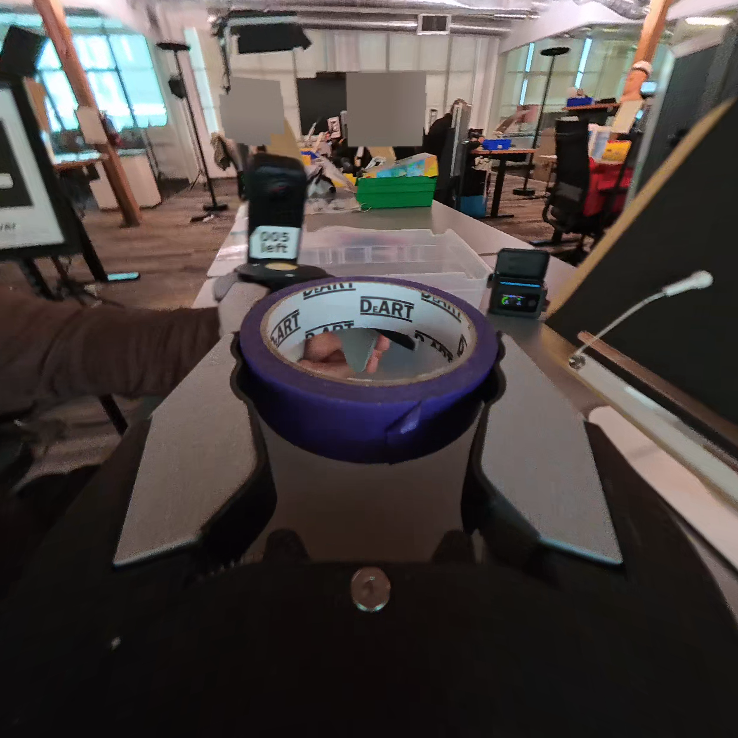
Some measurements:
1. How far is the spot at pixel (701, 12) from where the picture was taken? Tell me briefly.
Maybe 4428 mm.
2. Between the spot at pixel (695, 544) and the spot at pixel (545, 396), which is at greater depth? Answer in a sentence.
The farther one is the spot at pixel (695, 544).
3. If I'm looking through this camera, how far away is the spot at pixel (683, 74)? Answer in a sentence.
I'd say 573 mm.
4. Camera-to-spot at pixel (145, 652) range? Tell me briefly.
44 mm from the camera.
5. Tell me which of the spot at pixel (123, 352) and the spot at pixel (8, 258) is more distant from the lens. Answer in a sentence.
The spot at pixel (8, 258) is further.
